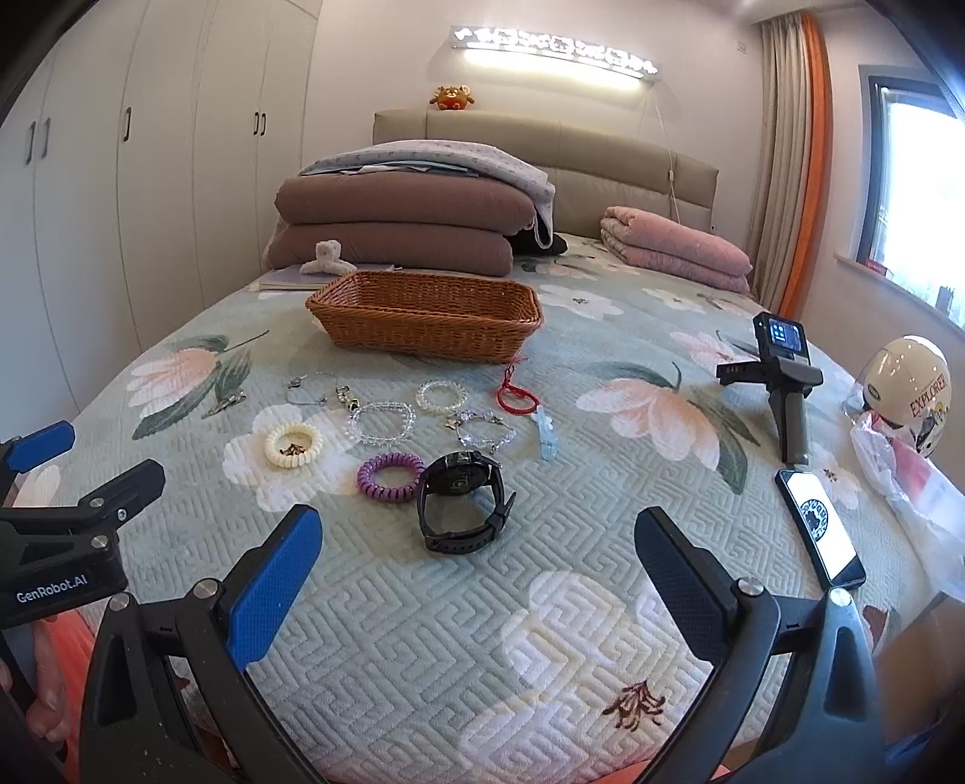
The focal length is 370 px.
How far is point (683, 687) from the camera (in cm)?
14.8
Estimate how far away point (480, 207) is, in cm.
76.7
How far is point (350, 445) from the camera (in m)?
0.308
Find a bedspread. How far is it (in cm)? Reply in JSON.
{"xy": [534, 657], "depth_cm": 17.3}
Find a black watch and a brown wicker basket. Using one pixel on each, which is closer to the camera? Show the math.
Black watch: pixel (460, 472), depth: about 24.9 cm
Brown wicker basket: pixel (453, 316), depth: about 39.5 cm
Compare the depths: 24.9 < 39.5
Answer: black watch
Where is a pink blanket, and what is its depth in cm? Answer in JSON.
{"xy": [634, 227], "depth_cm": 121.3}
